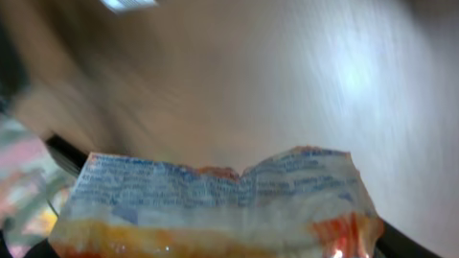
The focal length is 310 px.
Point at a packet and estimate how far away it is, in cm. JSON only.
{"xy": [160, 218], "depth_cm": 7.0}
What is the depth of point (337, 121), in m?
0.171
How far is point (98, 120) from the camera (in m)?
0.364
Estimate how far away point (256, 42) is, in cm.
17.2
